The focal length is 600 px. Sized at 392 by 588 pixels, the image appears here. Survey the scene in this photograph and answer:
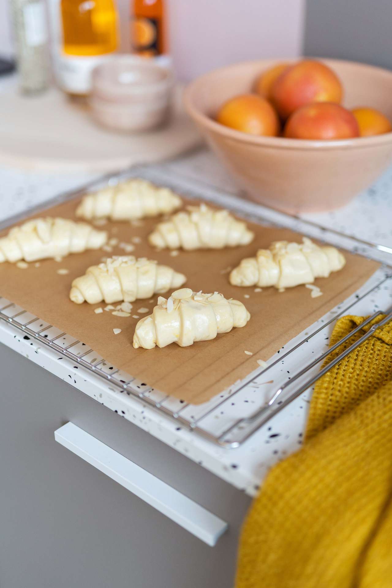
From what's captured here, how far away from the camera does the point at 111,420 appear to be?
673mm

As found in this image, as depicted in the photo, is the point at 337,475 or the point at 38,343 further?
the point at 38,343

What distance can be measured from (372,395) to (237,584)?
8.7 inches

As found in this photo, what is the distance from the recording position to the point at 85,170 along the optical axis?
1158 mm

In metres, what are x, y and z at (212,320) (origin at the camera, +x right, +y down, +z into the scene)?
(0.02, 0.03, 0.69)

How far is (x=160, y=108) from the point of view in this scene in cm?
126

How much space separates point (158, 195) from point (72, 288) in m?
0.27

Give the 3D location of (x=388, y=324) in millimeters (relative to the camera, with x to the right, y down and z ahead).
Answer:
(233, 37, 731)

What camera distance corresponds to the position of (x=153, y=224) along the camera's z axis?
974 millimetres

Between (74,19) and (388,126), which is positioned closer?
(388,126)

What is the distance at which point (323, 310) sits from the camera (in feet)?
2.51

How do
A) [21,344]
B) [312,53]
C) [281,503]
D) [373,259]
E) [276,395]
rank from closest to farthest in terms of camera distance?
[281,503] < [276,395] < [21,344] < [373,259] < [312,53]

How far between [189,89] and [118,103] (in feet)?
0.83

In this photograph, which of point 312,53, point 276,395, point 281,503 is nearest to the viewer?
point 281,503

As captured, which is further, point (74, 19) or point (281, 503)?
point (74, 19)

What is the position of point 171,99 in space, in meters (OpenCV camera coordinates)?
(-0.05, -0.42, 1.29)

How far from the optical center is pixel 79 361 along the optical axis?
667mm

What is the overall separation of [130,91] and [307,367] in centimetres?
79

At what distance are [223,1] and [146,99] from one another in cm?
29

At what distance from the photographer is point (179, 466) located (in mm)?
620

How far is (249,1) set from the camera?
1259 millimetres

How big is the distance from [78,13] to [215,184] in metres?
0.54

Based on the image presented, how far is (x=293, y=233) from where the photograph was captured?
92 cm
